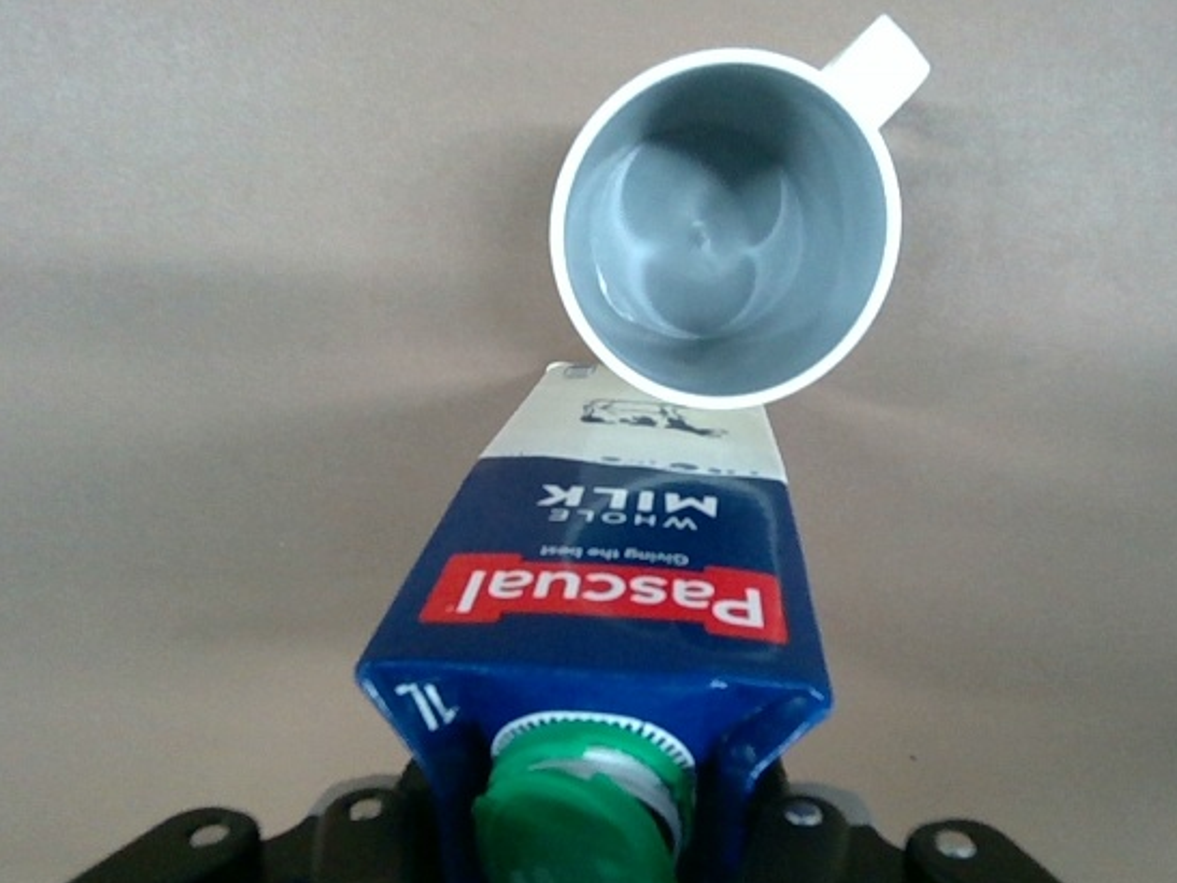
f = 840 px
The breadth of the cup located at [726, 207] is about 7.9 cm.
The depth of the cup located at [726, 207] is 27.6 cm.
